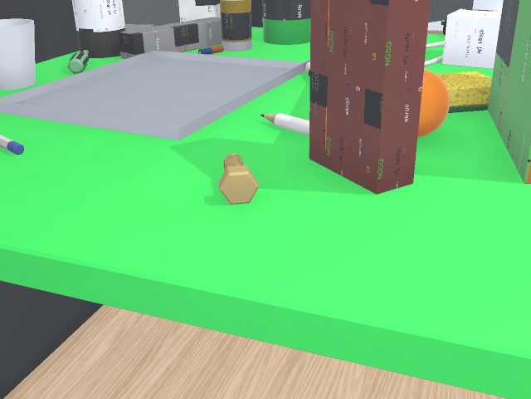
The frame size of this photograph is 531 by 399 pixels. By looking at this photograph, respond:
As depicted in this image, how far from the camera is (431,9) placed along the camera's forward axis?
533.7 centimetres

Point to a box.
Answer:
(171, 37)

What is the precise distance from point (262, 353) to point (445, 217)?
93.7cm

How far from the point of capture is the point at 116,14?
0.909m

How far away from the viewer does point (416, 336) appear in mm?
289

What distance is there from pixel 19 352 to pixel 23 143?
777mm

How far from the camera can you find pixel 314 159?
0.496 metres

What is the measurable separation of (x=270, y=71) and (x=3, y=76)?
34.5 cm

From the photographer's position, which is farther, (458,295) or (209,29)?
(209,29)

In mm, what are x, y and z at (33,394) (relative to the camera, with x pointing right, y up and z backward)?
(-467, -392, -1173)

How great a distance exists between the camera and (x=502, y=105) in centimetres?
54.5

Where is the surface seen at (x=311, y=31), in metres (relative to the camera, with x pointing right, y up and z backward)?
(0.036, 0.132, -0.456)

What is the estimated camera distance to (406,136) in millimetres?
429

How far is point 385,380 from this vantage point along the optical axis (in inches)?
46.73

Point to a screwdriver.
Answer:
(78,61)

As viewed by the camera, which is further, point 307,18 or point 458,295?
point 307,18

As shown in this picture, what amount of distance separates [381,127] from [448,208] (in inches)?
2.92

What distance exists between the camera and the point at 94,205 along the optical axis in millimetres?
428
